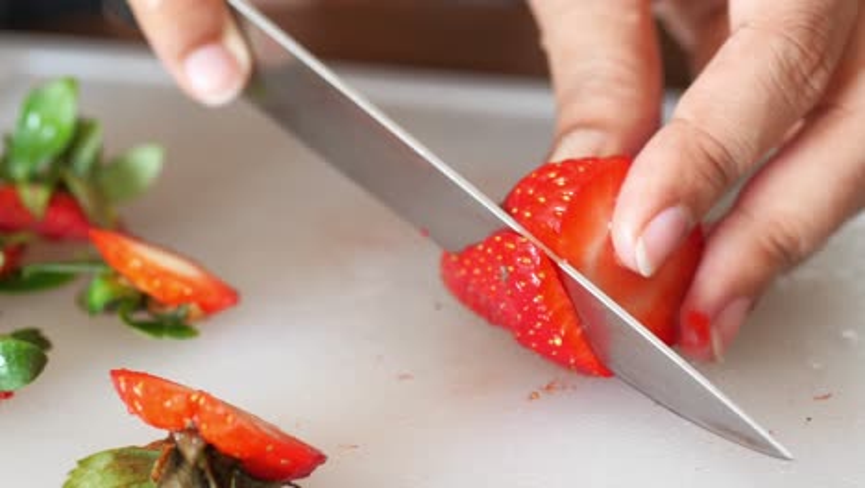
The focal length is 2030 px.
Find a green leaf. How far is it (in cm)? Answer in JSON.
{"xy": [43, 128], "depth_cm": 43.7}
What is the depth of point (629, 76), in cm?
40.8
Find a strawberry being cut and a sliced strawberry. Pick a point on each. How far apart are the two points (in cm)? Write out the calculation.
Strawberry being cut: at (583, 246), depth ≈ 37.3 cm
Sliced strawberry: at (217, 426), depth ≈ 33.6 cm
Gap across the image ≈ 7.0 cm
Depth gap = 37.3 - 33.6 = 3.7 cm
Distance = √(gap across the image² + depth gap²) = √(7.0² + 3.7²) = 7.9 cm
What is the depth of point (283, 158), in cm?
48.9
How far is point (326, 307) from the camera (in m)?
0.422
